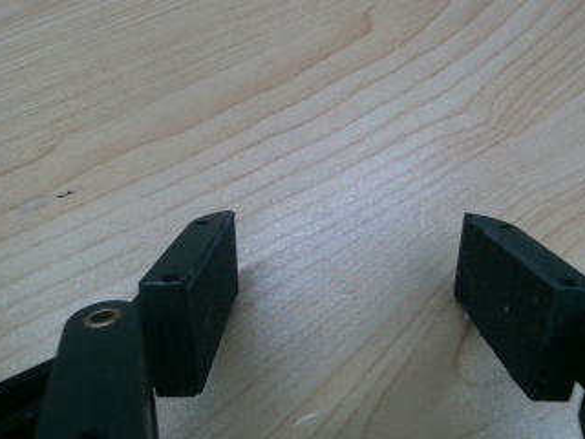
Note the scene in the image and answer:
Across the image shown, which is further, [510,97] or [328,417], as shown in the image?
[510,97]

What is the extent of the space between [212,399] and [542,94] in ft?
0.488

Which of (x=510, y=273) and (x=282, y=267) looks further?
(x=282, y=267)

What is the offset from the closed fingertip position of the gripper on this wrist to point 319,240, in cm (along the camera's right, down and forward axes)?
(-0.7, -0.2, 0.1)

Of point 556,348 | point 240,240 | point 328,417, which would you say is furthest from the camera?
point 240,240

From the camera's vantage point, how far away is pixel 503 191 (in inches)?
4.75

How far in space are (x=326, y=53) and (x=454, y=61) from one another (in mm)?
50

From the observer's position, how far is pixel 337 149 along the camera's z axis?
0.130 m

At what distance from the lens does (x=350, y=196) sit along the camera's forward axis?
0.121 metres

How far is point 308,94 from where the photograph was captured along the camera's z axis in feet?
0.470

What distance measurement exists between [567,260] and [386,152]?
0.062 m

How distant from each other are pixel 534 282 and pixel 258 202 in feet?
0.253

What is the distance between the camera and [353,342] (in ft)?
0.327

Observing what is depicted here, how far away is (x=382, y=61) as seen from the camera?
15.1 cm

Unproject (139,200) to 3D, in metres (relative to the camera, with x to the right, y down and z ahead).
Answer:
(-0.046, -0.006, 0.123)

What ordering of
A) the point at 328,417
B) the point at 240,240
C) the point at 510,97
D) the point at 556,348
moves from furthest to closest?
1. the point at 510,97
2. the point at 240,240
3. the point at 328,417
4. the point at 556,348

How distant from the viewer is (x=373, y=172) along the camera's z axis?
12.5cm

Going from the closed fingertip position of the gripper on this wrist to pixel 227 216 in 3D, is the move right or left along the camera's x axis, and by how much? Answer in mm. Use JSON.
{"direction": "left", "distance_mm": 29}

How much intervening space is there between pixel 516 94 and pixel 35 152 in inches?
6.60

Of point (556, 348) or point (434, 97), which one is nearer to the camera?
point (556, 348)

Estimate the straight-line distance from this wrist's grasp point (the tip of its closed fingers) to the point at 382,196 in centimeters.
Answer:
2.1

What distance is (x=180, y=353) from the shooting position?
6.8 cm

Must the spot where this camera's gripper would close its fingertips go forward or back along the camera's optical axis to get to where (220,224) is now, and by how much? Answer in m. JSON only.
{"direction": "back", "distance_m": 0.027}

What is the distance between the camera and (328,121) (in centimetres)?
13.6

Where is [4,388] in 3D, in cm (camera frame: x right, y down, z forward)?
(-4.4, 2.6, 6.2)

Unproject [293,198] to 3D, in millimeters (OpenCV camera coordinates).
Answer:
(0, -6, 121)

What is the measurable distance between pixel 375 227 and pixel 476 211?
32mm
